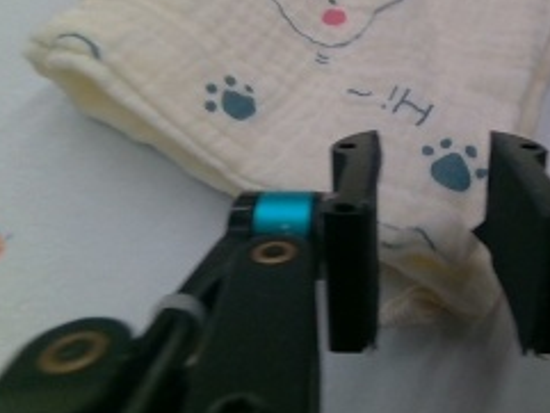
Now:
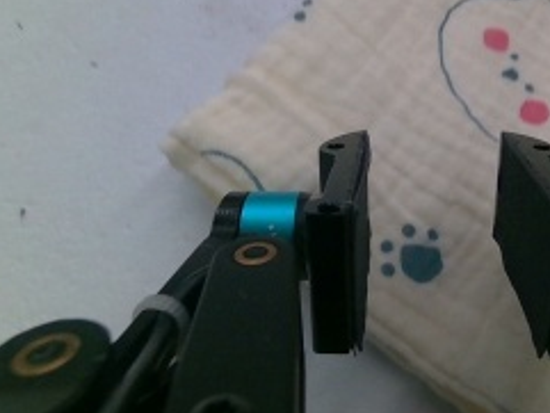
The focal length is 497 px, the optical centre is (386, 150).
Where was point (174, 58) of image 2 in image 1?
[45, 8]
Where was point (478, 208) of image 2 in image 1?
[283, 82]
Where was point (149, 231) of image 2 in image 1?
[24, 128]
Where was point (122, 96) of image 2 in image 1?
[0, 39]
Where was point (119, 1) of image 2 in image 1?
out of view
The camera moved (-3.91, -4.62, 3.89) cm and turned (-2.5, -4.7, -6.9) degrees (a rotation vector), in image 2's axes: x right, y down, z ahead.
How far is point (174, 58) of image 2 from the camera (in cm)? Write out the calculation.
Same point in image 1: (45, 8)
Lens distortion: small
With the camera's turn undone = (45, 8) rotated by (2.5, 4.7, 6.9) degrees = (117, -44)
Disparity in y = -44 - 58 = -102 px
Pixels from centre = -44 - 150 = -194 px
Depth = (focal length · move down - pixels from centre · move ahead) / disparity = (497 · (-4.62) - (-194) · 3.89) / (-102) = (-2296.14 - (-754.66)) / (-102) = -1541.48 / (-102) = 15.1 cm
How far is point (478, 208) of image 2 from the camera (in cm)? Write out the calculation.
Same point in image 1: (283, 82)
Lens distortion: small
With the camera's turn undone = (283, 82) rotated by (2.5, 4.7, 6.9) degrees = (334, 51)
Disparity in y = 51 - 208 = -157 px
Pixels from centre = 51 - 150 = -99 px
Depth = (focal length · move down - pixels from centre · move ahead) / disparity = (497 · (-4.62) - (-99) · 3.89) / (-157) = (-2296.14 - (-385.11)) / (-157) = -1911.03 / (-157) = 12.2 cm
